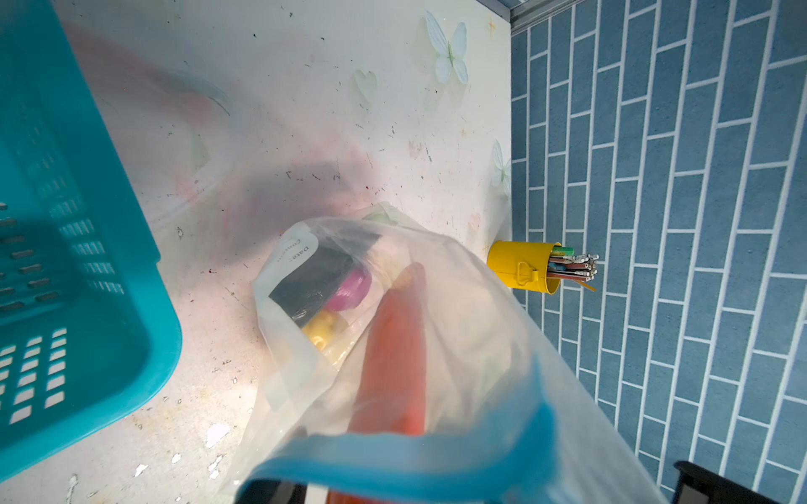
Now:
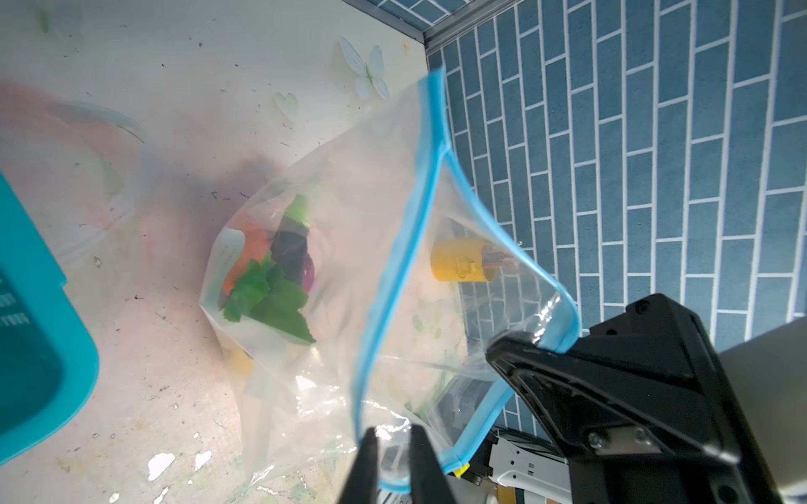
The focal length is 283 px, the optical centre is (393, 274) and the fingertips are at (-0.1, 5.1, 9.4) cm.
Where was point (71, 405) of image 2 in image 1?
[154, 384]
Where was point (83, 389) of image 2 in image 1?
[165, 369]
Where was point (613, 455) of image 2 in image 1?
out of view
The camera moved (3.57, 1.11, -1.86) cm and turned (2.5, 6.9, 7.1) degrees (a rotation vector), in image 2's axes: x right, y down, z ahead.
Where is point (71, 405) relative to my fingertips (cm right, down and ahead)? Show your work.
Match in image 1: (154, 384)
Lens distortion: small
Corrected for the turn = (154, 384) rotated by (-2.5, -6.9, -7.1) degrees = (102, 448)
Parallax in y = 448 − 405 = 43 px
Pixels from centre = 448 − 274 = 174 px
Depth = (focal length × move down − pixels from centre × move ahead) ÷ parallax = (283 × 1.11 − 174 × (-1.86)) ÷ 43 = (314.13 − (-323.64)) ÷ 43 = 637.77 ÷ 43 = 14.8 cm
Right of the camera ≈ -16.9 cm
Down from the camera ≈ 6.3 cm
From the fingertips = (right, down, depth) − fingertips = (-16.9, 6.3, 14.8) − (-0.1, 5.1, 9.4) = (-16.8, 1.2, 5.4) cm
If I closed now, would that point be between the fingertips? no
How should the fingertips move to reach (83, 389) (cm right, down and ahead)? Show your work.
Match in image 1: (165, 369)
Lens distortion: small
Corrected for the turn = (165, 369) rotated by (-2.5, -6.9, -7.1) degrees = (114, 428)
Parallax in y = 428 − 389 = 39 px
Pixels from centre = 428 − 274 = 154 px
Depth = (focal length × move down − pixels from centre × move ahead) ÷ parallax = (283 × 1.11 − 154 × (-1.86)) ÷ 39 = (314.13 − (-286.44)) ÷ 39 = 600.57 ÷ 39 = 15.4 cm
Right of the camera ≈ -16.9 cm
Down from the camera ≈ 5.8 cm
From the fingertips = (right, down, depth) − fingertips = (-16.9, 5.8, 15.4) − (-0.1, 5.1, 9.4) = (-16.8, 0.7, 6.0) cm
If I closed now, would that point be between the fingertips? no
